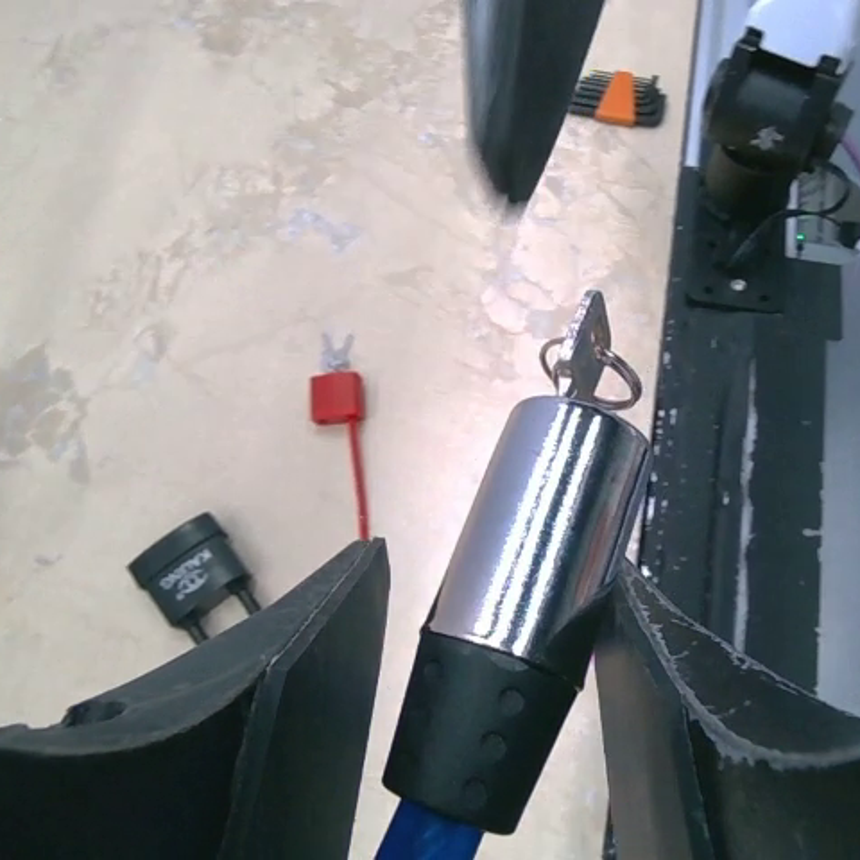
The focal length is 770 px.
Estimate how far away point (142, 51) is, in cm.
65.7
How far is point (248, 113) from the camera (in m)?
0.63
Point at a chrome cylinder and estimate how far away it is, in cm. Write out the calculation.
Pixel: (547, 533)
Edge pixels: (505, 651), (594, 405)
Span in the image = sqrt((594 - 505)^2 + (651 - 405)^2) = 262 px
True span ≈ 3.8 cm
Distance from the camera = focal length * true span / span in the image = 770 * 3.8 / 262 = 11.2 cm
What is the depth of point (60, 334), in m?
0.55
